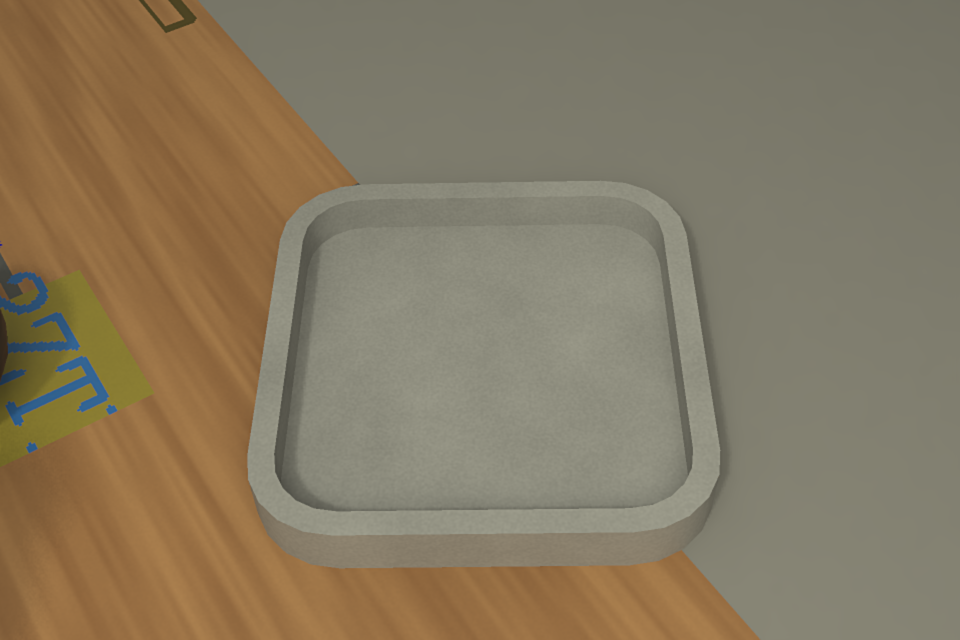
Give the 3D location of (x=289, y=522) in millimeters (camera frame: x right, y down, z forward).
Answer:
(-38, 40, 242)

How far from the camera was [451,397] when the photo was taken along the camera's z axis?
274 millimetres

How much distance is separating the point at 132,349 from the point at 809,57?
0.21 metres

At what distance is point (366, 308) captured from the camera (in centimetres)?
29.2

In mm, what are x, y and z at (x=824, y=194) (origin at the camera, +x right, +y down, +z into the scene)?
(90, -33, 319)

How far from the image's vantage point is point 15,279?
0.999ft

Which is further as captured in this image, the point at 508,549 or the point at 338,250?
the point at 338,250

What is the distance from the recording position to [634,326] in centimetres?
28.6

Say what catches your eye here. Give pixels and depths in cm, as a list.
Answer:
- tray (483, 379): 27.7 cm

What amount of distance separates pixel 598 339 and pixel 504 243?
38mm

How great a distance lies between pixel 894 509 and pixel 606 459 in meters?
0.06

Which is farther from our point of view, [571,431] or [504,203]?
[504,203]

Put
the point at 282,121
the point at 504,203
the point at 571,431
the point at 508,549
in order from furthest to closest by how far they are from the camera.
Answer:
the point at 282,121, the point at 504,203, the point at 571,431, the point at 508,549

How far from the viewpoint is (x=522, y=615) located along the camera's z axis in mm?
242

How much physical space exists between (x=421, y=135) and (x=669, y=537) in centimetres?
14.4

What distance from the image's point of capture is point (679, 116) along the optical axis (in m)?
0.34

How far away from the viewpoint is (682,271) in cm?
28.4

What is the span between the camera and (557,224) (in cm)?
30.9
